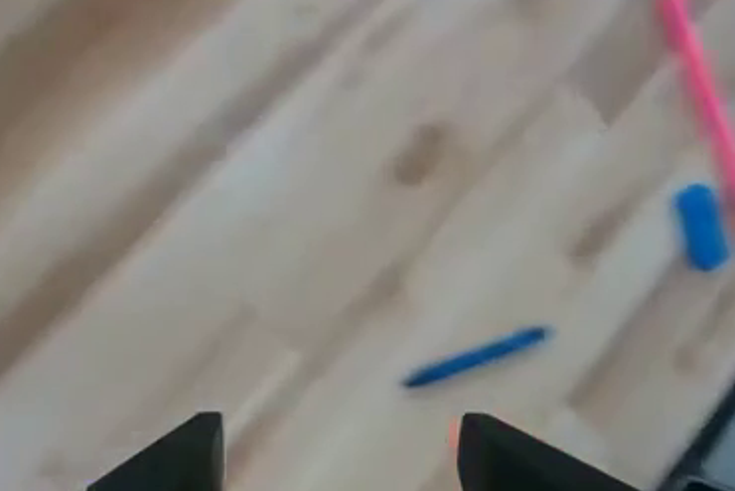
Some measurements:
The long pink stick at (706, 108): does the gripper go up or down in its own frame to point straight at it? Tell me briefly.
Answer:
It's up.
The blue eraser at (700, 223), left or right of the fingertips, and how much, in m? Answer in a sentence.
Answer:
The lateral shift required before the jaws line up with the blue eraser at (700, 223) is 0.228 m right.
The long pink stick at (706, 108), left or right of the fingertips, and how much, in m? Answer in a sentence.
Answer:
The lateral shift required before the jaws line up with the long pink stick at (706, 108) is 0.232 m right.
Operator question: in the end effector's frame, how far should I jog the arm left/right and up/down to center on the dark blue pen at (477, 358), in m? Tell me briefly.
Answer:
You'd move 0.083 m right and 0.069 m down.
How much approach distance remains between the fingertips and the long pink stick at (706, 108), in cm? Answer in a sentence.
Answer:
Depth-wise, along the approach, the long pink stick at (706, 108) lies in front of the fingers by 30.3 cm.
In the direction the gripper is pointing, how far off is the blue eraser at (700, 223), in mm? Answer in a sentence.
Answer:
Looking down the gripper's axis, the fingertips are behind the blue eraser at (700, 223) by 280 mm.
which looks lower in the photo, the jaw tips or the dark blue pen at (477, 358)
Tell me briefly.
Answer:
The jaw tips are lower in the photo.
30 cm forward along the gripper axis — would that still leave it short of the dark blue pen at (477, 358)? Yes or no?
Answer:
No.
